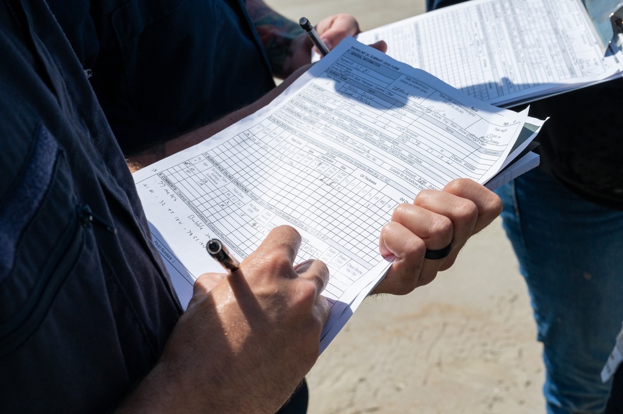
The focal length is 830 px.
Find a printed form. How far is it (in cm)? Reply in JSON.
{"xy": [323, 169], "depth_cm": 59.3}
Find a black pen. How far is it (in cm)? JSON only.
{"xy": [313, 36], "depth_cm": 68.2}
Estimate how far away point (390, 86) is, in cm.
64.1
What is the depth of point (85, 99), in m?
0.48
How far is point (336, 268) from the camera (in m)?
0.54
